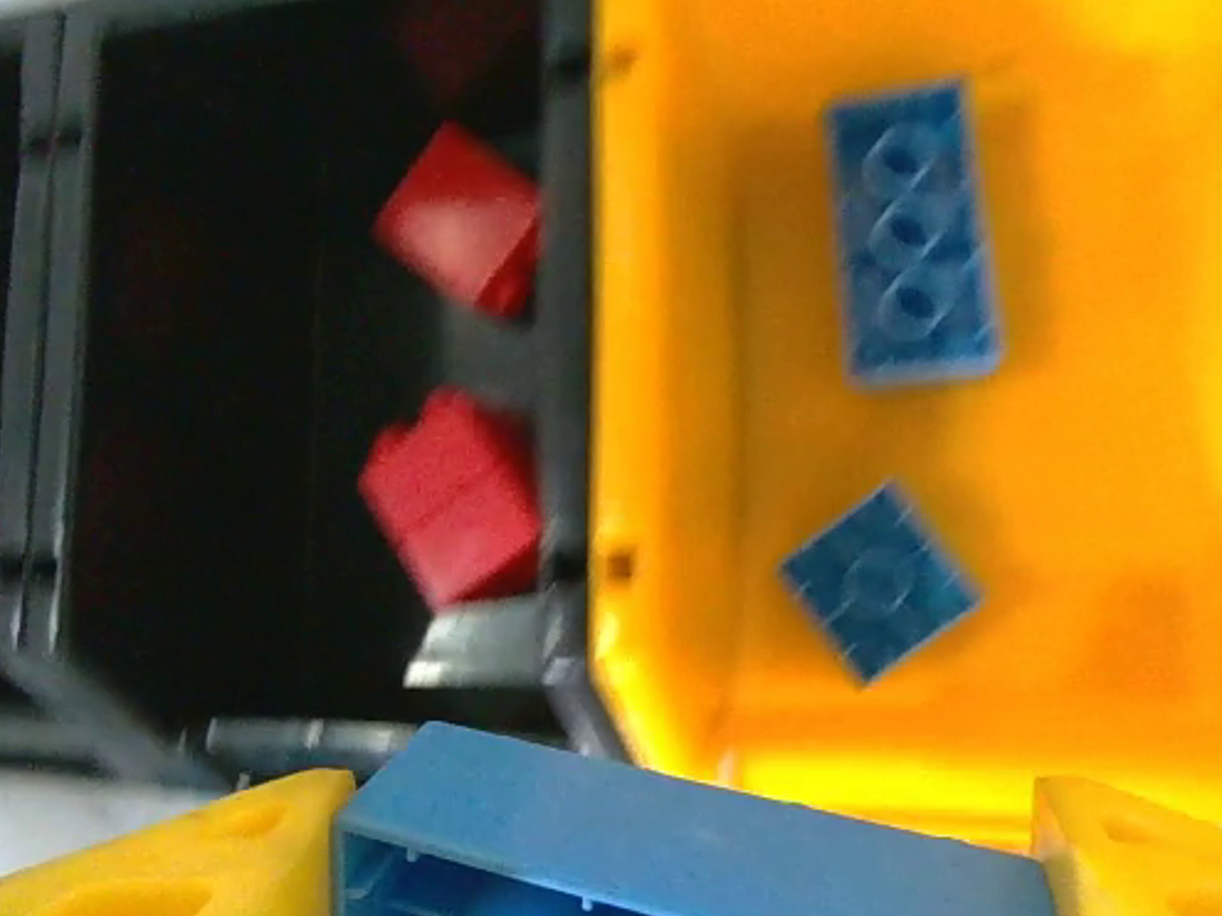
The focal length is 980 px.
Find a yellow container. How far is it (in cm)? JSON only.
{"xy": [1173, 492], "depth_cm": 21.1}
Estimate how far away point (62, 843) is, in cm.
28.1
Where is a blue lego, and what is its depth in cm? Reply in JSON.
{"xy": [872, 578], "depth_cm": 20.8}
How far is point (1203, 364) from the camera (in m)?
0.19
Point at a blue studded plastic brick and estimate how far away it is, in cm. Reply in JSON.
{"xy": [539, 897], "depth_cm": 8.9}
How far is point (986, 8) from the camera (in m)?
0.20
